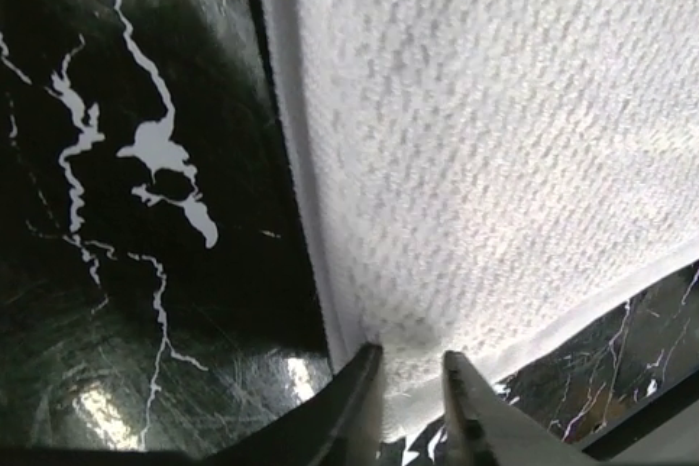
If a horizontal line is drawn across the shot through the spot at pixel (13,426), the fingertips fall above it.
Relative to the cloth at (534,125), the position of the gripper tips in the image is lower.
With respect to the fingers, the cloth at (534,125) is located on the right.
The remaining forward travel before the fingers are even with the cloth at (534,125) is 0.030 meters.
